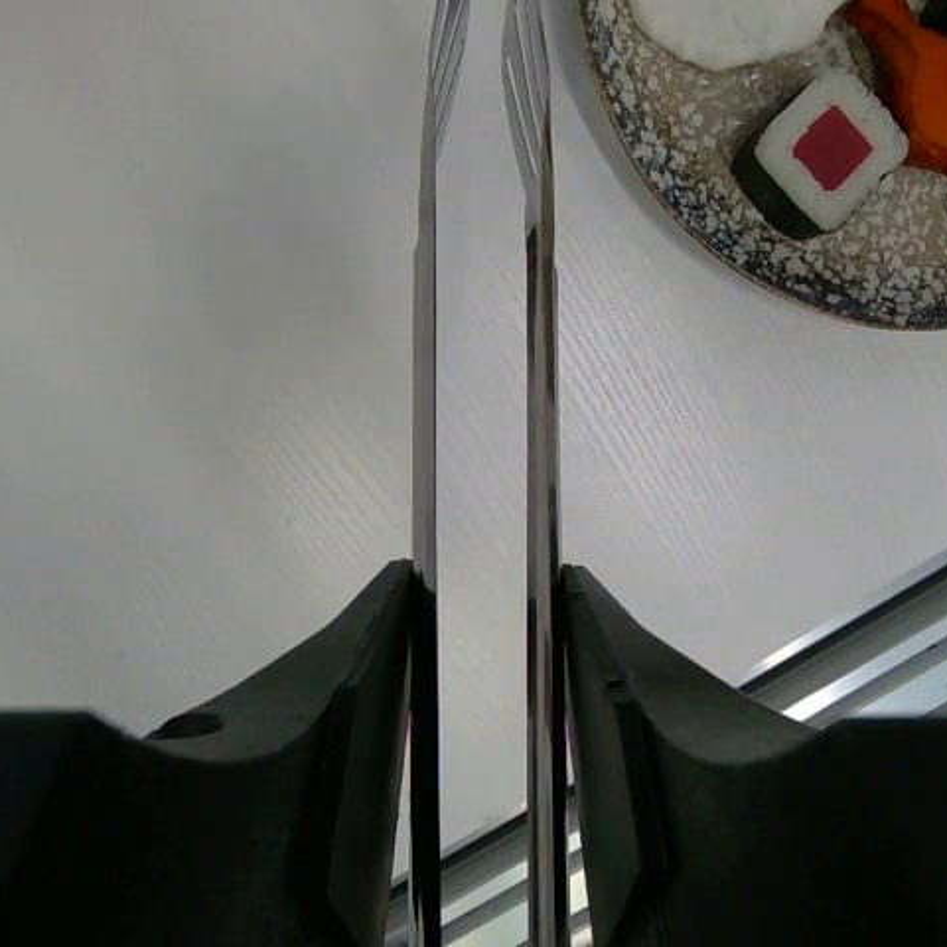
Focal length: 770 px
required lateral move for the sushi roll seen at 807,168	right
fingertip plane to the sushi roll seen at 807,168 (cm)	16
